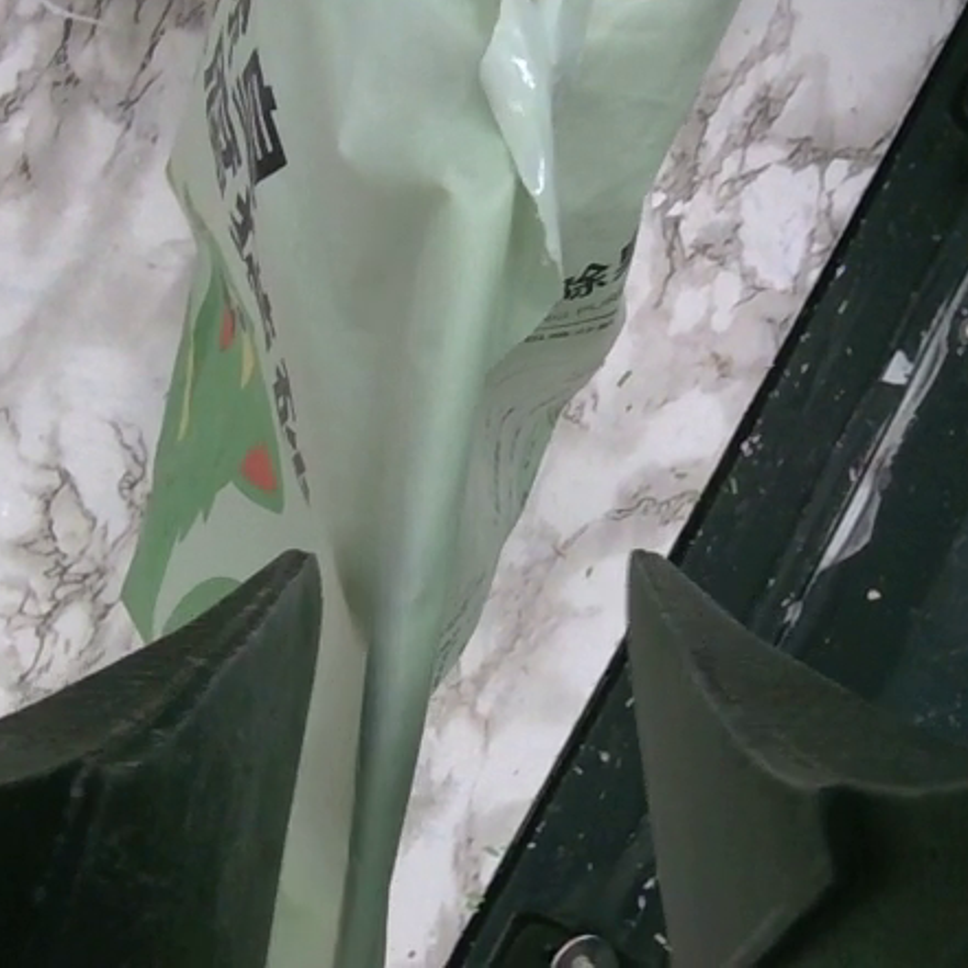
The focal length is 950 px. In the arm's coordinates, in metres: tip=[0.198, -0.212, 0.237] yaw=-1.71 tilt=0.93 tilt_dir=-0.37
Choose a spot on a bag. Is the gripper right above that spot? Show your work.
Bag: at (429, 132)
Going straight down, the gripper lands at: (320, 515)
Gap right in the image ≈ -0.013 m, after correcting for the viewing angle (in raw pixels, the point is right of the landing spot)
Gap up in the image ≈ 0.061 m
Image right, in the arm's axes = (cos(yaw), sin(yaw)) = (cos(-1.71), sin(-1.71)) = (-0.139, -0.990)
Image up, in the arm's axes = (-sin(yaw), cos(yaw)) = (0.990, -0.139)
Move = gap right × image right + gap up × image up = -0.013 × (-0.139, -0.990) + 0.061 × (0.990, -0.139) = (0.062, 0.004) m
New position = tip + move = (0.198, -0.212) + (0.062, 0.004) = (0.260, -0.208) m
Length of the move = √(0.062² + 0.004²) = 0.062 m
Lined up (within 0.02 m)? 0.062 ≥ 0.02, so no
